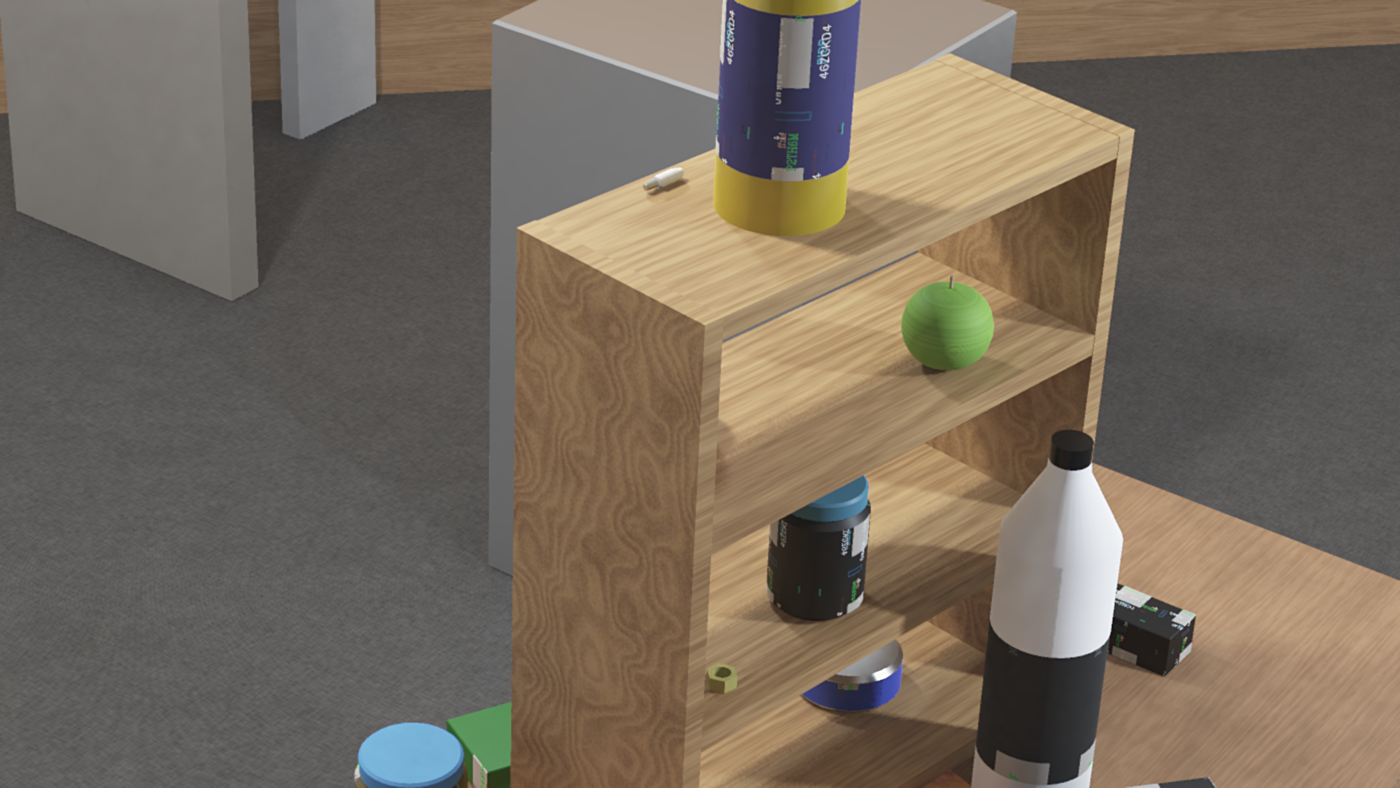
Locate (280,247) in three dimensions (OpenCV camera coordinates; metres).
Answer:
(-0.665, -0.232, 4.676)

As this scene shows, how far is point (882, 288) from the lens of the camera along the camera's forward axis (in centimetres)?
220.7

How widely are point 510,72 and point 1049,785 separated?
1.593 m

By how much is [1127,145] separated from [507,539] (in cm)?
190.6

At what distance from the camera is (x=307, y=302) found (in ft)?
14.846

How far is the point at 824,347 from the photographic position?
212.6 centimetres

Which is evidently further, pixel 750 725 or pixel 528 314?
pixel 750 725

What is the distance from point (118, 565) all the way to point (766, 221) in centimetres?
215.4

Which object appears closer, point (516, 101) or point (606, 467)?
point (606, 467)

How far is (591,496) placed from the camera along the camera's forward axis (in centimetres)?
195.9

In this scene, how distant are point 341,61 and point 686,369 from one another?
10.793 feet

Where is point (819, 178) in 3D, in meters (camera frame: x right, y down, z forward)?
(0.077, -0.139, 1.910)

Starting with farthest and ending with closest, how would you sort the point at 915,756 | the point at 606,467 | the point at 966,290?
the point at 915,756, the point at 966,290, the point at 606,467

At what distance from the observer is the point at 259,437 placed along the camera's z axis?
4179mm

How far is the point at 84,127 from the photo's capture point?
455.5 cm

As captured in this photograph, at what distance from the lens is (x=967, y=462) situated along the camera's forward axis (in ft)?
7.545

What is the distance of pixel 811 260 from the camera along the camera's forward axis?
6.222 feet
